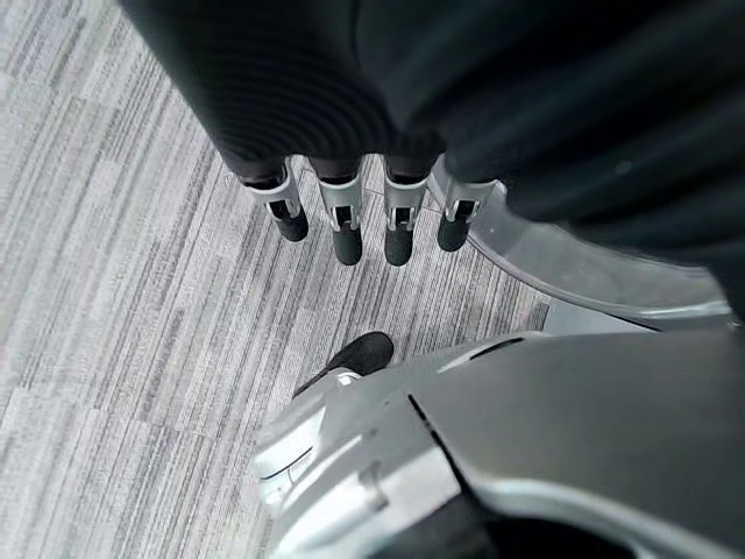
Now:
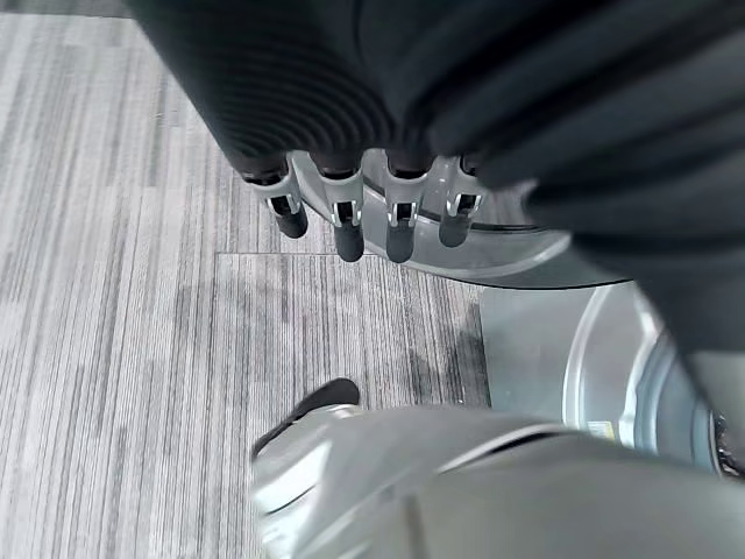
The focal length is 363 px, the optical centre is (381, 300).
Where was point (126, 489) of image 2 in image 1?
[168, 364]
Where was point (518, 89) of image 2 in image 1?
on the gripper
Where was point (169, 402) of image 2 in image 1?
[223, 300]
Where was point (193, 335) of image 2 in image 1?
[260, 246]
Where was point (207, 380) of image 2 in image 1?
[262, 291]
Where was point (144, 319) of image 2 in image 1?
[221, 215]
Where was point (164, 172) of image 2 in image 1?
hidden
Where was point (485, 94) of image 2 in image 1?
on the gripper
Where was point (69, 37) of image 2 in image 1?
out of view
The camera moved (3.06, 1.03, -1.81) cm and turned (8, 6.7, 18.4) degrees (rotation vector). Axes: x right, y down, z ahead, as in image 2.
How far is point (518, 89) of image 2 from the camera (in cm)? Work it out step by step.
Match in image 1: it moves with the camera, so can't triangulate
Estimated depth ≈ 5.7 cm
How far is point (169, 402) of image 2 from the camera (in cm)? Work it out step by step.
Match in image 1: (223, 300)
Lens distortion: small
Without the rotation = (223, 300) rotated by (-8, -6.7, -18.4) degrees = (184, 413)
Disparity in x = 184 - 169 = 15 px
Pixels from centre = 184 - 381 = -197 px
Depth = (focal length * move right - pixels from centre * move ahead) / disparity = (363 * 3.06 - (-197) * (-1.81)) / 15 = (1110.78 - 356.57) / 15 = 754.21 / 15 = 50.3 cm
